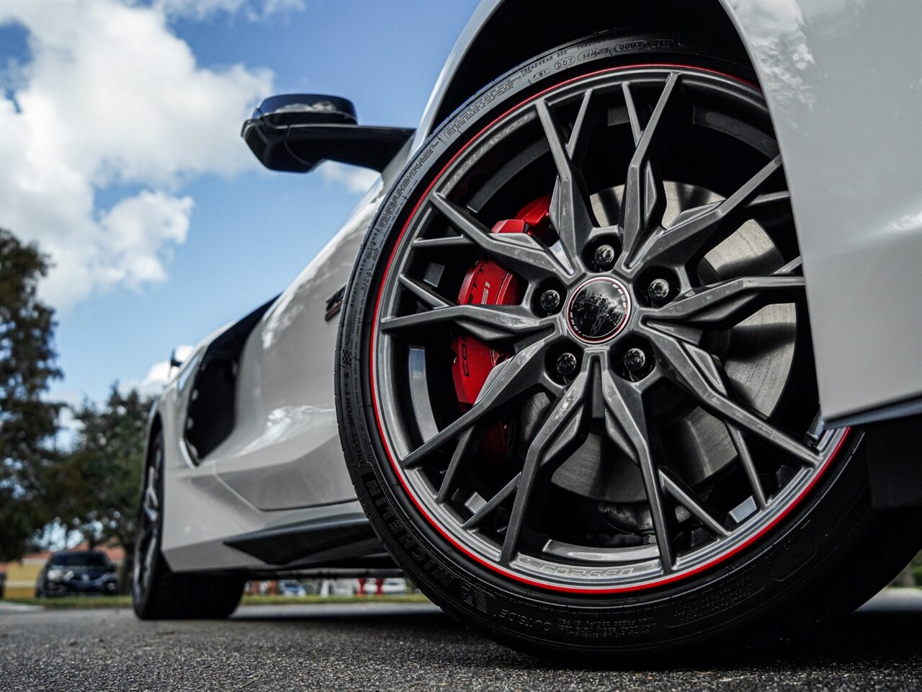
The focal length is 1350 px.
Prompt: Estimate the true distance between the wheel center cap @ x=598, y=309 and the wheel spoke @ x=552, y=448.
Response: About 0.5 ft.

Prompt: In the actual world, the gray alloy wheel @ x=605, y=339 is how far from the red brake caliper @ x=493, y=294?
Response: About 0.6 ft.

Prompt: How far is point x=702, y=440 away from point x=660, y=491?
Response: About 0.4 ft.

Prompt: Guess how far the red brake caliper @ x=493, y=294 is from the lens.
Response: About 4.8 ft.

